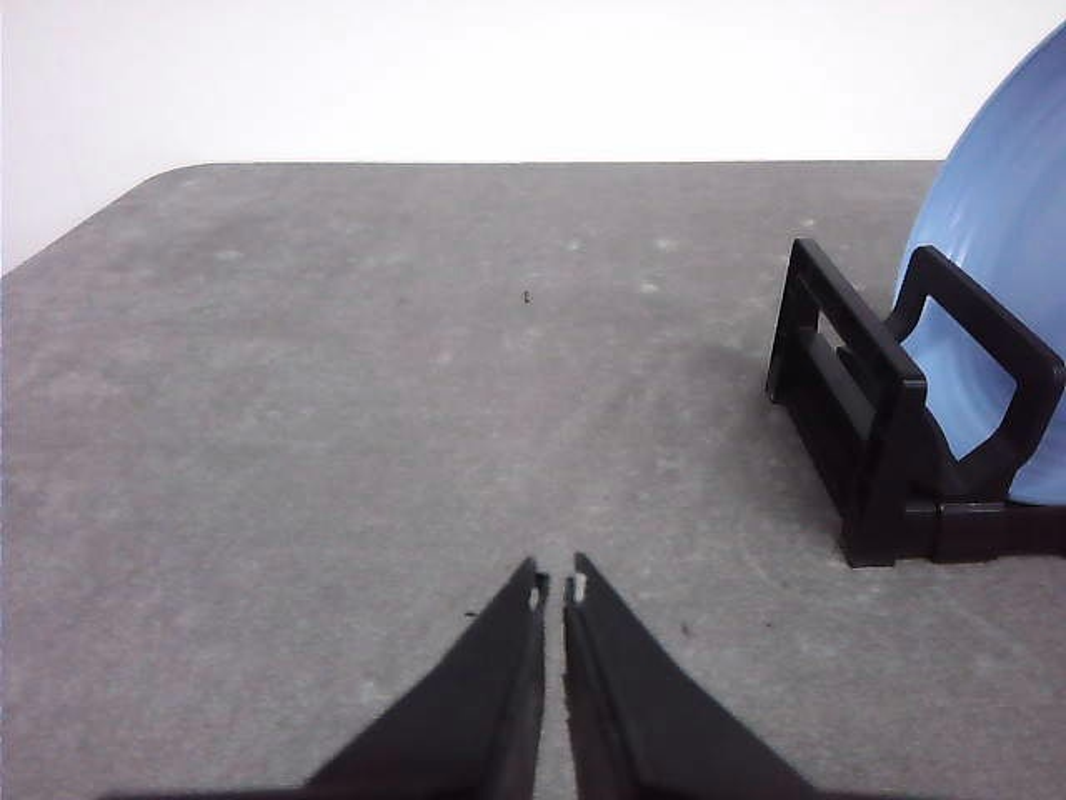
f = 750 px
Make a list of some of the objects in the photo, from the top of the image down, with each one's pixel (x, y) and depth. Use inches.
1. blue plate: [996, 205]; 13.5 in
2. black dish rack: [841, 372]; 12.2 in

